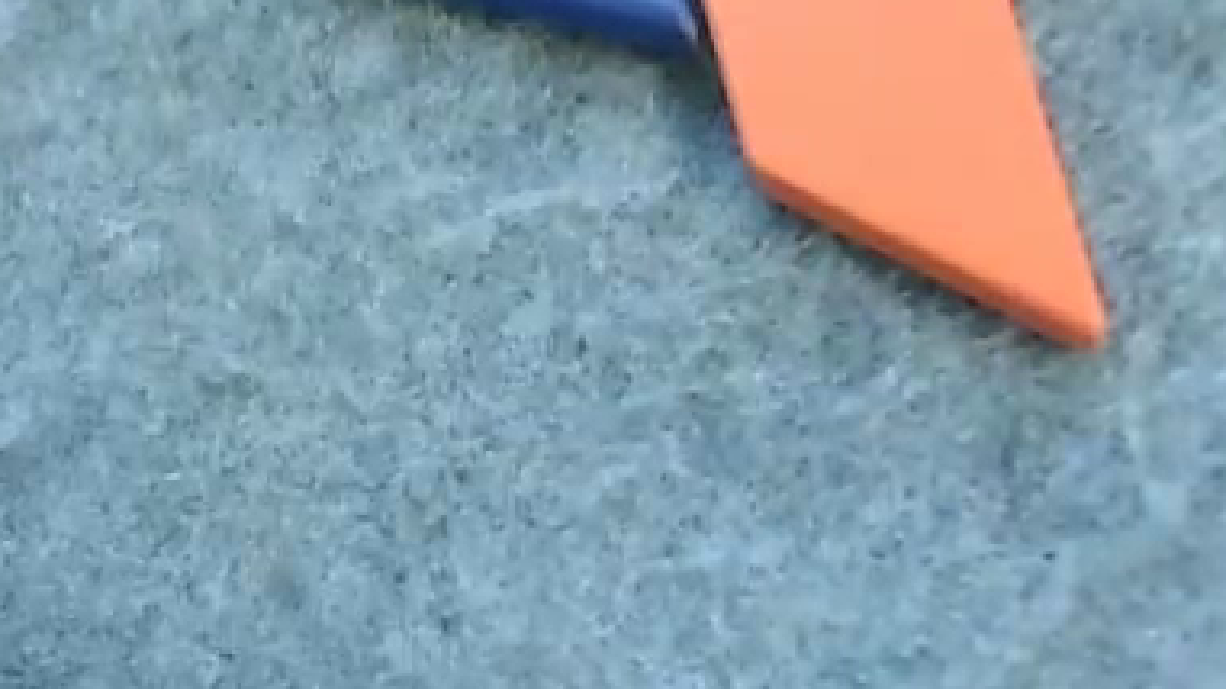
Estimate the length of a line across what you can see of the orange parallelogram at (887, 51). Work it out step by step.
Actual size ≈ 2.5 cm
Edges: (728, 99), (1011, 14)
Size in the image = √((1011 − 728)² + (99 − 14)²) = 295 px
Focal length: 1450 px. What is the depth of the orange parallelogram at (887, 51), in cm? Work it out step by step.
Depth = focal length × actual size / size in the image = 1450 × 2.5 / 295 = 12.3 cm
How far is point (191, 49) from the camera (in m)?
0.157
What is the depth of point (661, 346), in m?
0.140
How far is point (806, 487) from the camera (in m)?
0.135
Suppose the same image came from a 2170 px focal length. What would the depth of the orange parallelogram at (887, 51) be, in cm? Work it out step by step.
Depth = focal length × actual size / size in the image = 2170 × 2.5 / 295 = 18.4 cm
